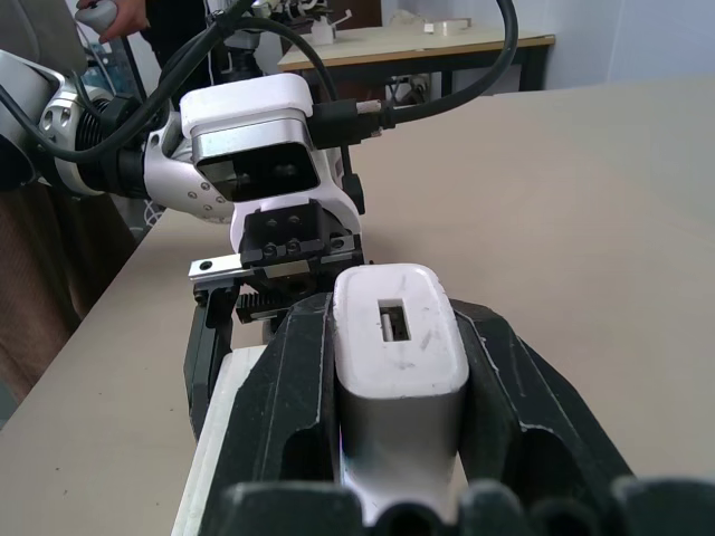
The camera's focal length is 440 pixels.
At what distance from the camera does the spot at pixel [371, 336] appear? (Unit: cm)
7.7 cm.
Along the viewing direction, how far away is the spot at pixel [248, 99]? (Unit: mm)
152 mm.
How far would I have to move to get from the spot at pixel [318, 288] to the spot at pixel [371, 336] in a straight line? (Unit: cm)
11.6 cm.
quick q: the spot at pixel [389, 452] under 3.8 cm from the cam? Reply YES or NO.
NO.
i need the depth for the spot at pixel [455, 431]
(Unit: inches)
2.9 in.
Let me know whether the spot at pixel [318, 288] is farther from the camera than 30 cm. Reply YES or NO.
NO.
